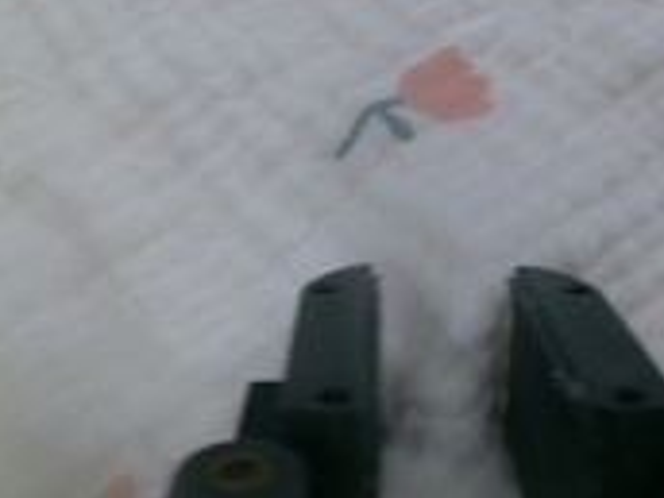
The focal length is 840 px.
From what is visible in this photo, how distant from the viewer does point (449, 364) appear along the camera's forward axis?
0.095 metres

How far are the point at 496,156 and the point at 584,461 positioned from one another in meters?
0.053

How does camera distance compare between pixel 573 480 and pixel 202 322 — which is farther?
pixel 202 322

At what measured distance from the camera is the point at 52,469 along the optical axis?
9.1 cm

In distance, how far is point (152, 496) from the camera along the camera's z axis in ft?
0.291

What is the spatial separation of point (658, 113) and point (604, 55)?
1.9cm

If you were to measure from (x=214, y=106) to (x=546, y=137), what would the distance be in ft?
0.154

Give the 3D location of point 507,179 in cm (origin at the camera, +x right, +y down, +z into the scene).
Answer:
(2.3, -0.9, 11.1)

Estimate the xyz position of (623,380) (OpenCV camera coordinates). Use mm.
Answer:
(26, 12, 74)

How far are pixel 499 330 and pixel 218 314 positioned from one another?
1.31 inches

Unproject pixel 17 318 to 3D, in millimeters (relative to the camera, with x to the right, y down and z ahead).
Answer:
(-38, 9, 104)

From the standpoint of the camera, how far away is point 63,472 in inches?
3.58

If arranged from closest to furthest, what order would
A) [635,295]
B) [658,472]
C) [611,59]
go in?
[658,472] < [635,295] < [611,59]

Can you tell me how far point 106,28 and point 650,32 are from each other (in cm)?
9.0

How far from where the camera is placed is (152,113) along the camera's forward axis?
0.120 m

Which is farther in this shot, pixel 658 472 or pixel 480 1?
pixel 480 1

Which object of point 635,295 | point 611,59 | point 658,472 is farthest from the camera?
point 611,59

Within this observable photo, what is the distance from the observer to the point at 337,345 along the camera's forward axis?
3.24 inches

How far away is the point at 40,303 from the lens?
10.5 centimetres

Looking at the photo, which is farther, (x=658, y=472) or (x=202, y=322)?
(x=202, y=322)

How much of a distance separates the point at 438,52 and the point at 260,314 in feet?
0.203

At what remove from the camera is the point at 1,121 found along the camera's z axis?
125mm

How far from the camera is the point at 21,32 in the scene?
14.1cm
